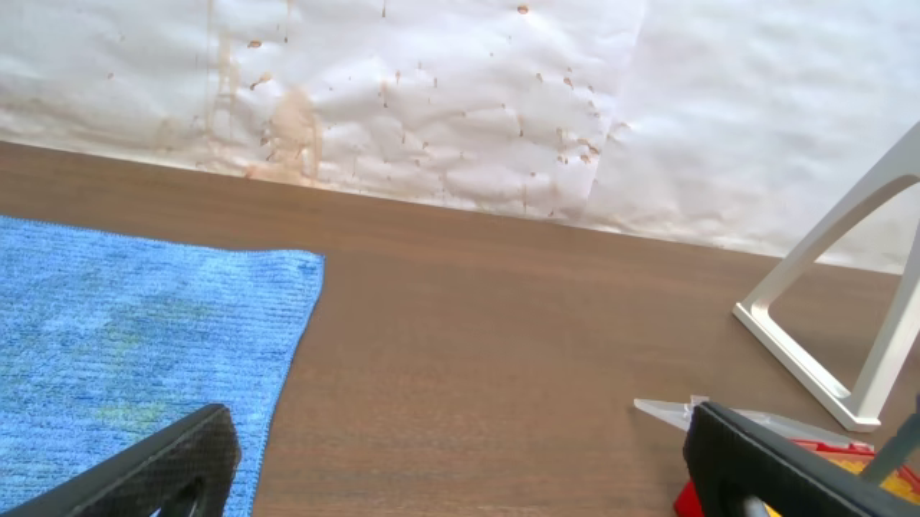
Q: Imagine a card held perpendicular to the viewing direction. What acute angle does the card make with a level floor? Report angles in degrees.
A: 61 degrees
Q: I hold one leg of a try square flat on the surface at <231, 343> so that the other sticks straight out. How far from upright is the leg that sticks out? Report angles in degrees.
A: 1 degree
